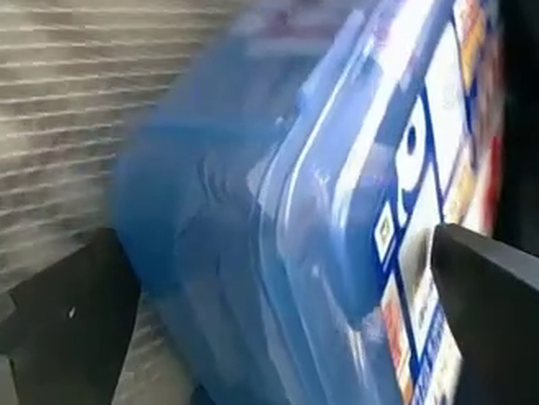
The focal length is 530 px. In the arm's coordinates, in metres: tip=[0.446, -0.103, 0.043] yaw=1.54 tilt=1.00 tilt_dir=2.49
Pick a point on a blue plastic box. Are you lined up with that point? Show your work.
Blue plastic box: at (357, 172)
Where the gripper would land if lowered vertically: (292, 248)
Gap right in the picture ≈ -0.006 m, after correcting for the viewing angle (in raw pixels, the point is right of the landing spot)
Gap up in the picture ≈ 0.009 m
Picture right, in the arm's axes = (cos(yaw), sin(yaw)) = (cos(1.54), sin(1.54)) = (0.031, 1.000)
Picture up, in the arm's axes = (-sin(yaw), cos(yaw)) = (-1.000, 0.031)
Move = gap right × picture right + gap up × picture up = -0.006 × (0.031, 1.000) + 0.009 × (-1.000, 0.031) = (-0.009, -0.006) m
Target = tip + move = (0.446, -0.103) + (-0.009, -0.006) = (0.437, -0.109) m
Length of the move = √((-0.009)² + (-0.006)²) = 0.011 m
Lined up (within 0.02 m)? 0.011 < 0.02, so yes
